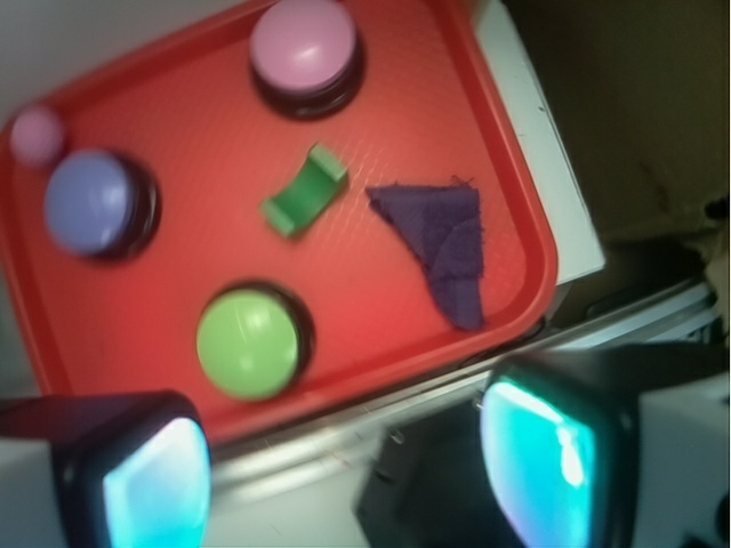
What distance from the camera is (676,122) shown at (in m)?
0.230

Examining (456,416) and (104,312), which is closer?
(456,416)

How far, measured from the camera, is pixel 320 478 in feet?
0.890

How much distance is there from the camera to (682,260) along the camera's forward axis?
0.274m

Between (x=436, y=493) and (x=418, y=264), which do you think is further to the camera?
(x=418, y=264)

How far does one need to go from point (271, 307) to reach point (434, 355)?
11.8 cm

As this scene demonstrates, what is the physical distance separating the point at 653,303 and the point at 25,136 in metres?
0.490

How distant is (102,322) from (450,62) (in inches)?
13.24

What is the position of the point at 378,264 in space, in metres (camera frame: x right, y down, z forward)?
(0.023, -0.011, 0.276)

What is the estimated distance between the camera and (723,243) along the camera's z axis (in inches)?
9.49

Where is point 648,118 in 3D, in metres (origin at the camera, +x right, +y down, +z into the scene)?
(0.214, -0.115, 0.248)

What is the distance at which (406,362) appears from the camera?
26.6cm

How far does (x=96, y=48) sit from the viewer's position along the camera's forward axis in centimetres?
28.2

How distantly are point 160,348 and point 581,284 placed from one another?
0.327m

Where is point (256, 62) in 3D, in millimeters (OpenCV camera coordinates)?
(-63, -150, 253)

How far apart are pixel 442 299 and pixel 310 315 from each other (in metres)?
0.096

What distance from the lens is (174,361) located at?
0.936 ft

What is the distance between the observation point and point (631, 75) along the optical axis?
24.4 centimetres

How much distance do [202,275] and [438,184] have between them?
18.9cm

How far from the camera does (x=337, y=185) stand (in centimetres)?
25.4
